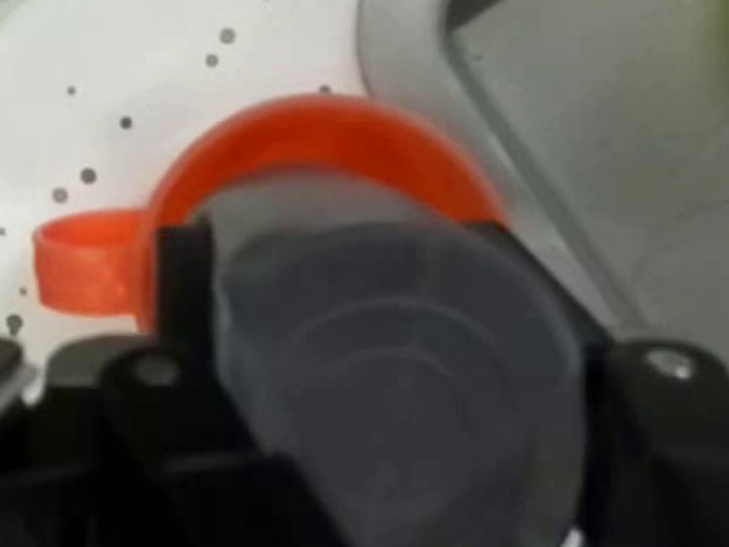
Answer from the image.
[request] The cup @ [327, 136] to the block @ [403, 401], how far?
a) 2.4 in
b) 4.9 in
[reply] a)
[request] how far apart the surface at [441, 484] and the surface at [69, 489]
a) 1.6 in
b) 1.0 in
[reply] a)
[request] camera to the surface at [360, 120] distance pls
a) 5.1 in
b) 2.3 in
c) 3.4 in
d) 7.6 in
[reply] d)
[request] between the surface at [308, 44] and the block @ [403, 401] which is further from camera
a) the surface at [308, 44]
b) the block @ [403, 401]
[reply] a)
[request] Which sits further from the lens, the cup @ [327, 136] or the surface at [245, 528]?
a) the cup @ [327, 136]
b) the surface at [245, 528]
[reply] a)
